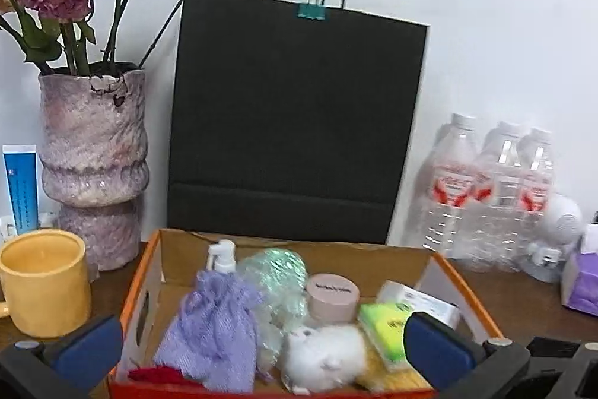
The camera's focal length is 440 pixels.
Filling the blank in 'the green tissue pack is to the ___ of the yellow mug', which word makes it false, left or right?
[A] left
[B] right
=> [A] left
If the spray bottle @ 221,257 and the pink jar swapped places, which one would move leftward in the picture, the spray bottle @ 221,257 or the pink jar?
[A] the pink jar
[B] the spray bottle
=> [A] the pink jar
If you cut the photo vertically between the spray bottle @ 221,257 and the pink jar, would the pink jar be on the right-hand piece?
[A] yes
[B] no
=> [A] yes
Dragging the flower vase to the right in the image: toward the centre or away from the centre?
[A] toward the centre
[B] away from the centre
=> [A] toward the centre
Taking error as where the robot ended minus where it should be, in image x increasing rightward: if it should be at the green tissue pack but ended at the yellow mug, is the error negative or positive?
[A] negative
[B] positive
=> [A] negative
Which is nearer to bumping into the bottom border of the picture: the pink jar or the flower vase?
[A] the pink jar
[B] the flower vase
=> [A] the pink jar
